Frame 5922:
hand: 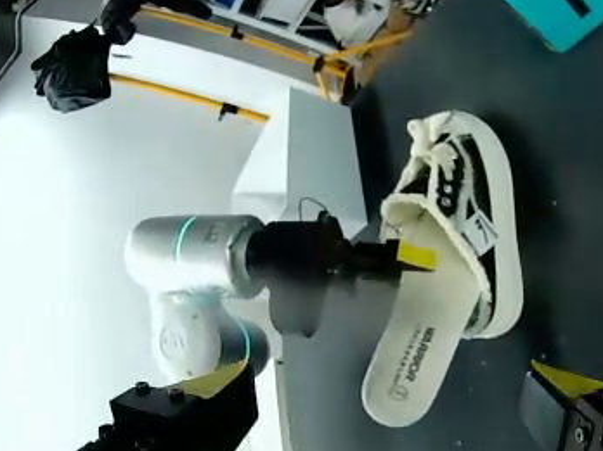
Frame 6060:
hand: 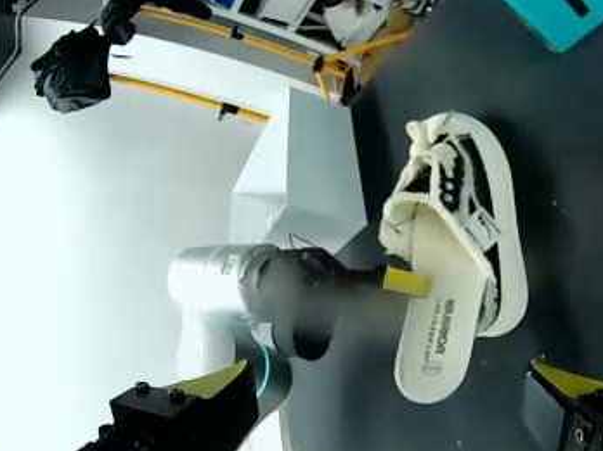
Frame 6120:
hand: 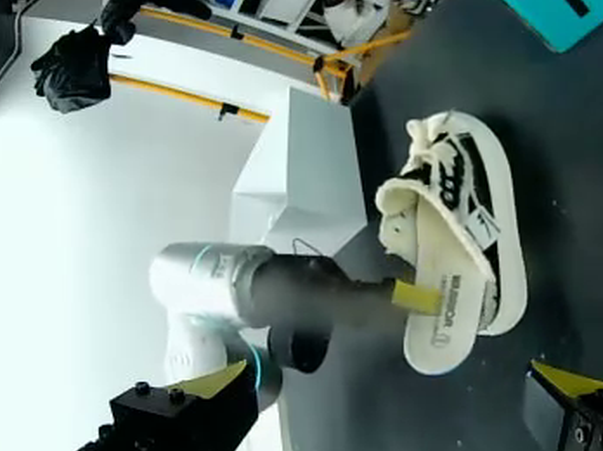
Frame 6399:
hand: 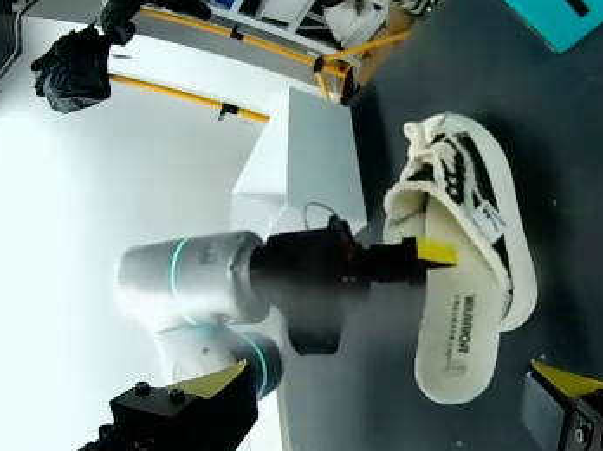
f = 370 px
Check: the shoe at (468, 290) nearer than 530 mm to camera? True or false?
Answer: true
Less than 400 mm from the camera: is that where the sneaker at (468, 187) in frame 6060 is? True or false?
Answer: true
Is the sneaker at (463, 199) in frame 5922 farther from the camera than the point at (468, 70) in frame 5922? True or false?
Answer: false
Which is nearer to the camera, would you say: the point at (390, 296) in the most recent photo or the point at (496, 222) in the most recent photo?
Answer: the point at (496, 222) in the most recent photo
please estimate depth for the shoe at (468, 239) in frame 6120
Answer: 272 mm
